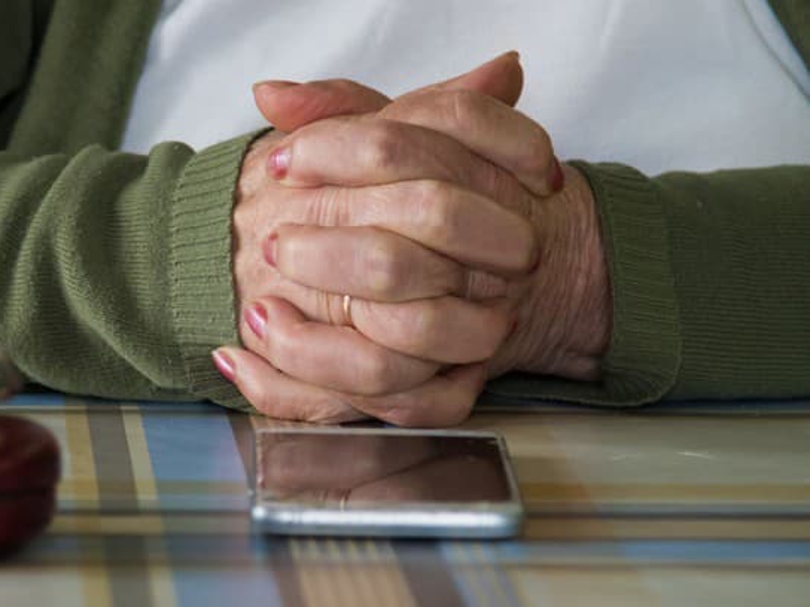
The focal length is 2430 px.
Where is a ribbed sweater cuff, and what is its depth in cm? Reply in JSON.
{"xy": [204, 267], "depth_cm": 83.0}
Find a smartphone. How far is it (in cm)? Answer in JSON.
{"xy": [386, 484], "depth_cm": 71.6}
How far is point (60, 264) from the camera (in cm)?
84.5
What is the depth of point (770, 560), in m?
0.69
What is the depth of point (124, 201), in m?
0.85
